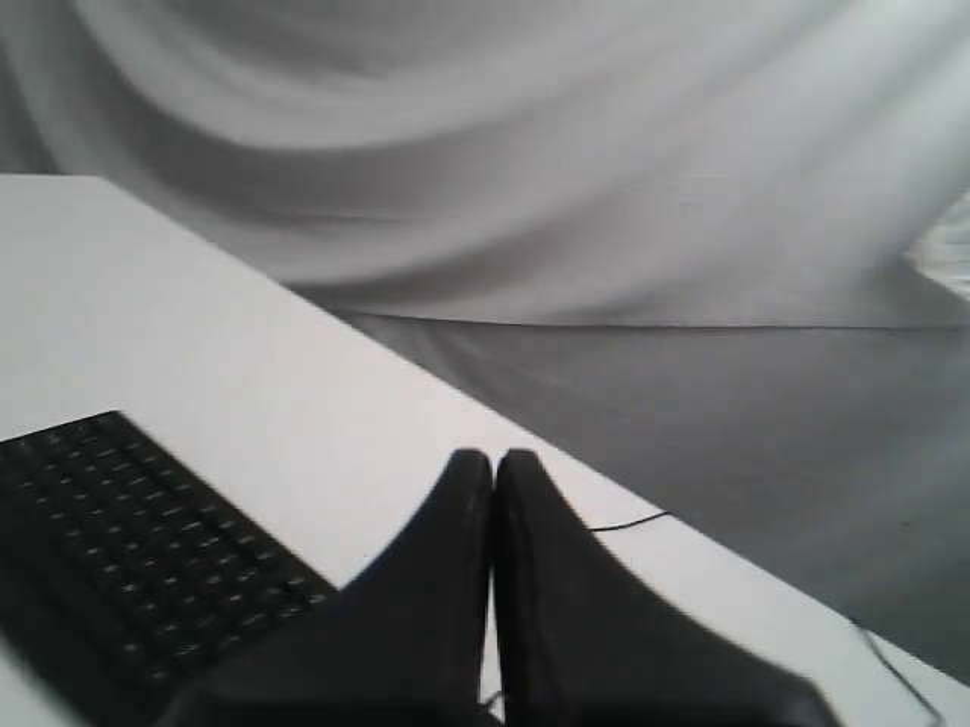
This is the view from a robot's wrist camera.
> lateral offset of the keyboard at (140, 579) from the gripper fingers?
Left by 19.1 centimeters.
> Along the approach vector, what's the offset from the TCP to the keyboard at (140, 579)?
24.9 centimeters.
